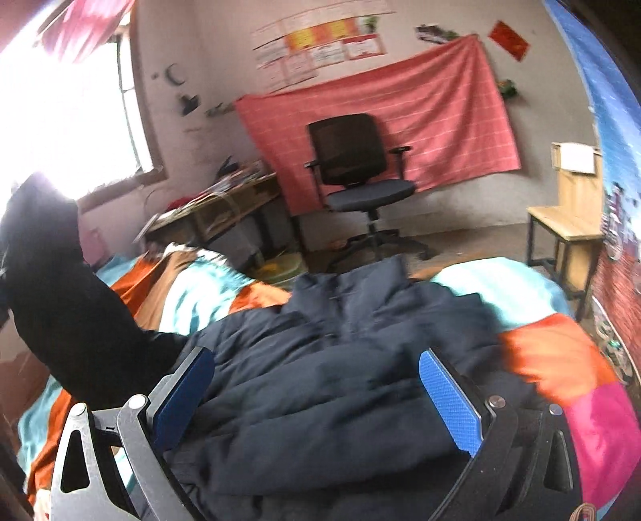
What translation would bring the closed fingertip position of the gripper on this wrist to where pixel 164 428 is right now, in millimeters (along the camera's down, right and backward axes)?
(14, -53, 70)

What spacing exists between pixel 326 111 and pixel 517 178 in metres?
1.466

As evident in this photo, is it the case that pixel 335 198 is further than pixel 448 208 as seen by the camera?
No

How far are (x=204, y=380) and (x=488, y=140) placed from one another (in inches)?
77.06

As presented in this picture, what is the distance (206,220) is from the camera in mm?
931

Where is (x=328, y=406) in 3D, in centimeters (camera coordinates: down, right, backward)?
(12.4, 1.1, -21.7)

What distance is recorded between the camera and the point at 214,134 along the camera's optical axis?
1471mm

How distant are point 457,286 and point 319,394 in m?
0.313

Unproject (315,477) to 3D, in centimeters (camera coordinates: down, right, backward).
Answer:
(16.7, -0.1, -15.8)

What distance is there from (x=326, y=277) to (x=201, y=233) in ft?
2.073

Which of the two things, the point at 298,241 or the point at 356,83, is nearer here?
the point at 356,83

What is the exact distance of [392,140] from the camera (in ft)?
4.593

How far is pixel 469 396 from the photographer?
0.068 metres

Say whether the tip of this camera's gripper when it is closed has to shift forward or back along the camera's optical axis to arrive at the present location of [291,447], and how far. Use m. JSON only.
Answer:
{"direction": "forward", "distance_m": 0.057}

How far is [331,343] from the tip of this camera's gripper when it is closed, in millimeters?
234

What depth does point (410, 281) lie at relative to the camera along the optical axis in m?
0.397

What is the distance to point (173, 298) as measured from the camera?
0.530 m

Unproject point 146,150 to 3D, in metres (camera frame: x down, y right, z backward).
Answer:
(-0.684, -0.917, -0.953)

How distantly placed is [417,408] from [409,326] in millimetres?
117

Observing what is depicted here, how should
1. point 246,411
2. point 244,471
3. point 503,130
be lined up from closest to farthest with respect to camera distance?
1. point 244,471
2. point 246,411
3. point 503,130

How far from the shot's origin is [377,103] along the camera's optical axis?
1.283 metres

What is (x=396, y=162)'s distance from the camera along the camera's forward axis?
1305 mm

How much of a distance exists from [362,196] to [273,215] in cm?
90.8

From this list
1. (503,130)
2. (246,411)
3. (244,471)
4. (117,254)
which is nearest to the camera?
(244,471)

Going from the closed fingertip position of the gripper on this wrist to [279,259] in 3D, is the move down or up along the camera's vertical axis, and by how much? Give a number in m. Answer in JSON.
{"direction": "up", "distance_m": 0.125}

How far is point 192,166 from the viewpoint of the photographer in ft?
4.244
